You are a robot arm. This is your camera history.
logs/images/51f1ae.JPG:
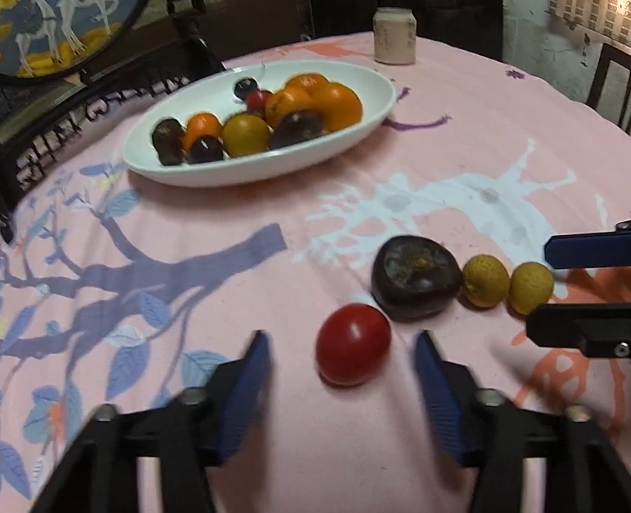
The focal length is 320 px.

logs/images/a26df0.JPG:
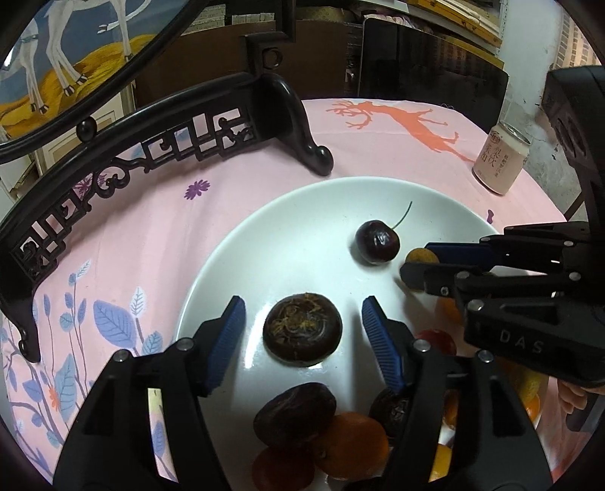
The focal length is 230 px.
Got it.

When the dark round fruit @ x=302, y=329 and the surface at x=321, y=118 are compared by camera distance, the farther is the surface at x=321, y=118.
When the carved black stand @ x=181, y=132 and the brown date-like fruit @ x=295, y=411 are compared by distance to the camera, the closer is the brown date-like fruit.
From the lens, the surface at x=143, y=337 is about 4.8 in away.
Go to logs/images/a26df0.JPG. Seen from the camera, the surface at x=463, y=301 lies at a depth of 3.3 in.
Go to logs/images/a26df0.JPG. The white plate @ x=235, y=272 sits 5.0 in from the camera.
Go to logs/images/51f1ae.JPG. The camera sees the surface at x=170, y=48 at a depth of 13.9 in.
